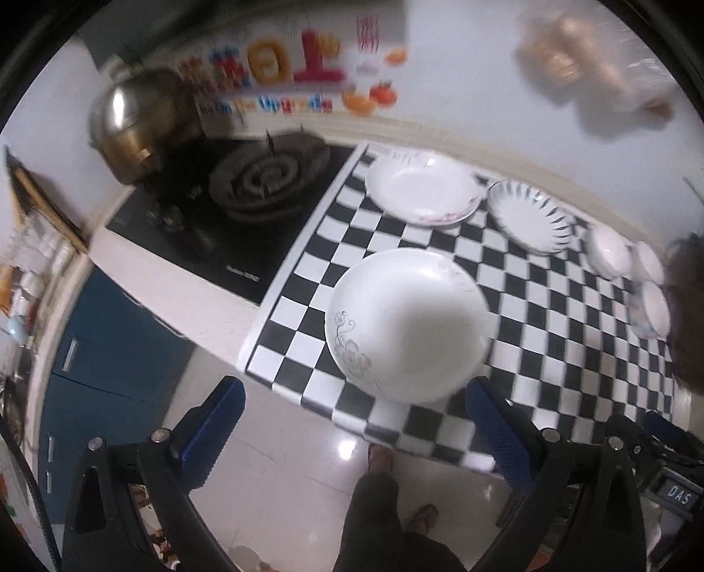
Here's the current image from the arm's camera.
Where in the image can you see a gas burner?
(269, 176)
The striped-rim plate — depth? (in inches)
15.9 inches
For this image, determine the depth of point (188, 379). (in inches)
41.9 inches
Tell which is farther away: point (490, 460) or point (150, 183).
point (150, 183)
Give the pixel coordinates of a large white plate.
(407, 324)
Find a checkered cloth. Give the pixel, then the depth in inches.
(550, 317), 12.8 inches
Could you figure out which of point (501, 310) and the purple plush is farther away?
I can't find the purple plush in this picture.
